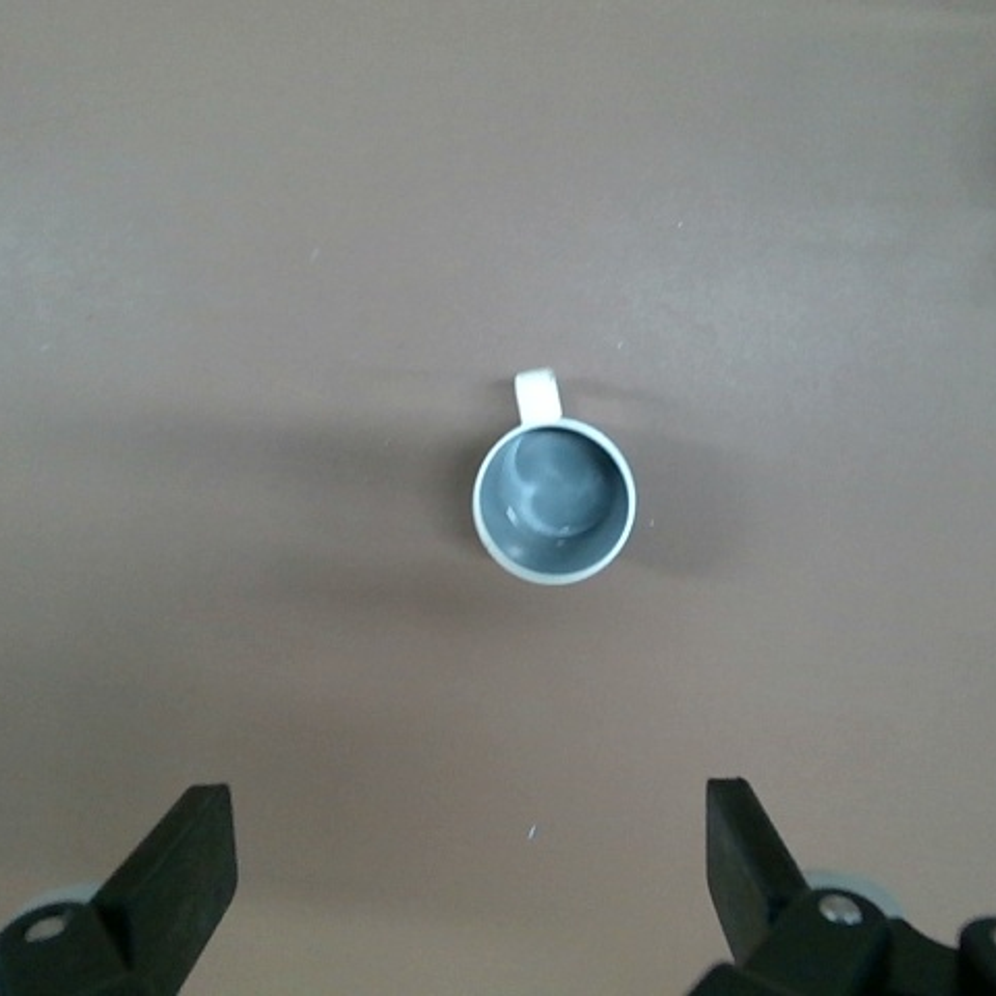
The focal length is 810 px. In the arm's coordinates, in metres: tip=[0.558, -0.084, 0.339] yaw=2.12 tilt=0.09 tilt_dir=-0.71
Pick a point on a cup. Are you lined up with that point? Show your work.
Cup: at (555, 488)
Going straight down, the gripper lands at: (552, 517)
Error right in the picture ≈ 0.002 m
Error up in the picture ≈ 0.018 m
Picture right, in the arm's axes = (cos(yaw), sin(yaw)) = (cos(2.12), sin(2.12)) = (-0.522, 0.853)
Picture up, in the arm's axes = (-sin(yaw), cos(yaw)) = (-0.853, -0.522)
Move = error right × picture right + error up × picture up = 0.002 × (-0.522, 0.853) + 0.018 × (-0.853, -0.522) = (-0.016, -0.008) m
New position = tip + move = (0.558, -0.084) + (-0.016, -0.008) = (0.542, -0.092) m
Length of the move = √((-0.016)² + (-0.008)²) = 0.018 m
Lined up (within 0.02 m)? 0.018 < 0.02, so yes
